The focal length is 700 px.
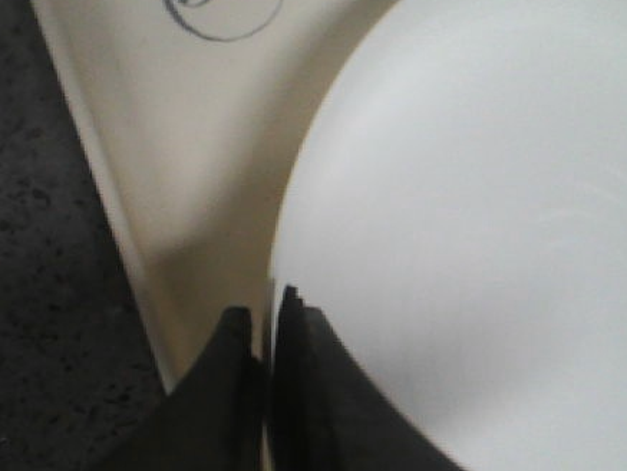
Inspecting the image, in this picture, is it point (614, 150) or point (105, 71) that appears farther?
point (614, 150)

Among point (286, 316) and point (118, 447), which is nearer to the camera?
point (118, 447)

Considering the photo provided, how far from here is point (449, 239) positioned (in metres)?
0.172

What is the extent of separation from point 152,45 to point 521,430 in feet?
0.410

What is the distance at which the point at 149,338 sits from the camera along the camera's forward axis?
0.146 metres

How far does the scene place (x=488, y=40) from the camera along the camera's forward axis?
0.176 m

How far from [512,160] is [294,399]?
0.341 feet

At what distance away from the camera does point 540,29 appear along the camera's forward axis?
181 mm

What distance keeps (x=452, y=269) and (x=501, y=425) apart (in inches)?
1.54

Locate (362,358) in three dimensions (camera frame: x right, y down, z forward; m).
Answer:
(0.011, 0.027, 0.160)

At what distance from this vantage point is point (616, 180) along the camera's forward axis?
0.632 ft

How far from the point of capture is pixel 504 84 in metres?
0.179

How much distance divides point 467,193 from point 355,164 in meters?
0.031

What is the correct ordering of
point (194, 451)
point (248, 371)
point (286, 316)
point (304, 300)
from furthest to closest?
point (304, 300)
point (286, 316)
point (248, 371)
point (194, 451)

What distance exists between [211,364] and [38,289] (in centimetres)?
5.8

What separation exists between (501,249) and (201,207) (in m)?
0.076

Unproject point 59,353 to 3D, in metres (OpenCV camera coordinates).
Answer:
(-0.051, 0.024, 0.141)

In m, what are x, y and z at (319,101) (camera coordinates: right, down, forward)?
(0.001, -0.031, 0.161)

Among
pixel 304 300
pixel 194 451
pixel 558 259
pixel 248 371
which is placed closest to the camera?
pixel 194 451

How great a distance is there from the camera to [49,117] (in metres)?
0.143

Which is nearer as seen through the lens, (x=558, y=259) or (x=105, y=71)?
(x=105, y=71)

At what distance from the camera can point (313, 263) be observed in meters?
0.155

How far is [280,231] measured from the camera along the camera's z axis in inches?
6.02
